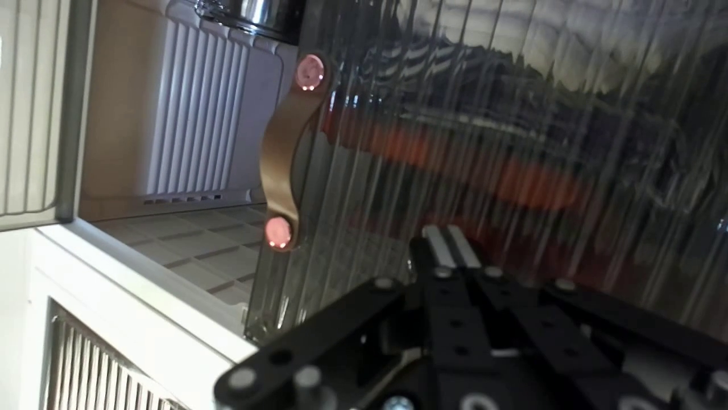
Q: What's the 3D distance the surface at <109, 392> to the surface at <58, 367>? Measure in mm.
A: 68 mm
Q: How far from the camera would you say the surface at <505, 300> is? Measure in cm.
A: 11.4 cm
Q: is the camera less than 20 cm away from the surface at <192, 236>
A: no
